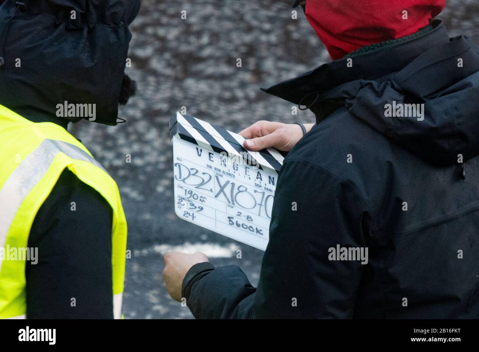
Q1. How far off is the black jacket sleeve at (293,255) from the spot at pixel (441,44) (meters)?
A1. 0.53 metres

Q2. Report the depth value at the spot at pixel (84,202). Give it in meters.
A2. 1.88 metres

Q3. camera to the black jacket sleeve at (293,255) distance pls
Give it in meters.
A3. 1.82 metres

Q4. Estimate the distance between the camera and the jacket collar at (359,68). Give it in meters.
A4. 1.88 metres

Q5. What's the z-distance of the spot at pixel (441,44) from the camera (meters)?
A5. 1.88 metres

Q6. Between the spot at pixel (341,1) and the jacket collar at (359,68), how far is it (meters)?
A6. 0.14 metres

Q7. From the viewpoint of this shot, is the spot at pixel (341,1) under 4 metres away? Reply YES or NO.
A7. YES

